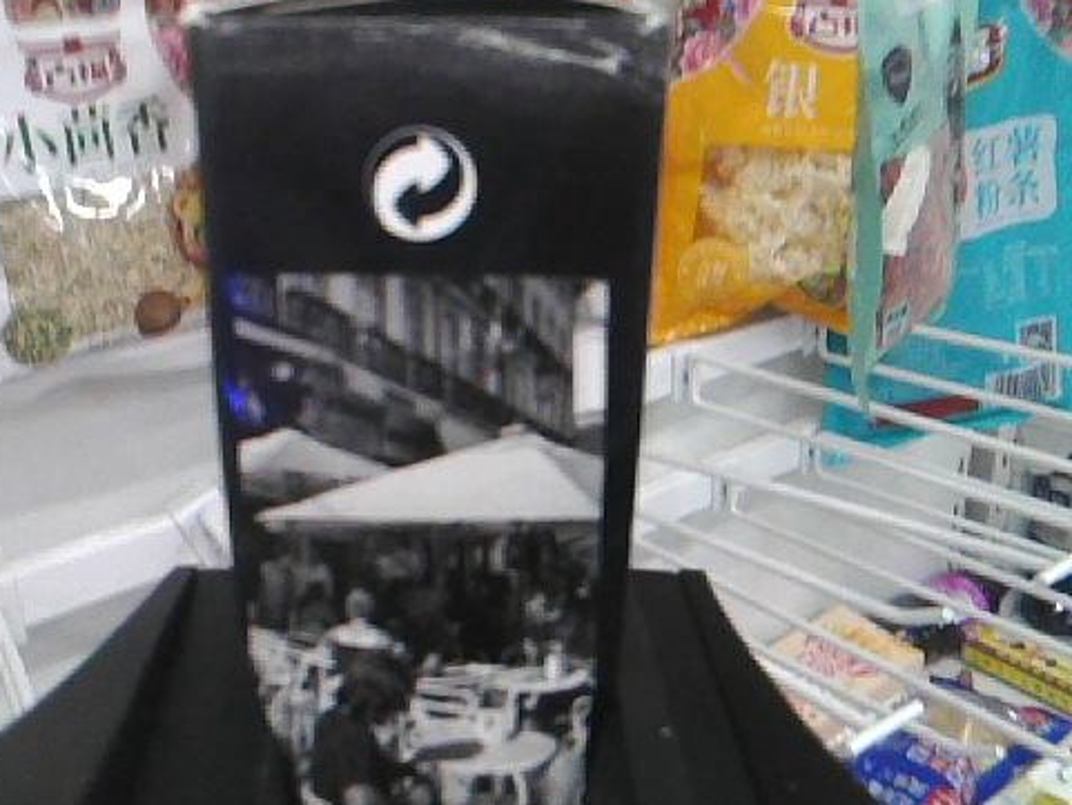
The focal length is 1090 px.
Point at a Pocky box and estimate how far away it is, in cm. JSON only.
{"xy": [429, 159], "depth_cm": 7.5}
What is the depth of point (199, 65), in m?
0.08
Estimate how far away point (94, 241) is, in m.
0.46
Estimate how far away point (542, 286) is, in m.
0.08
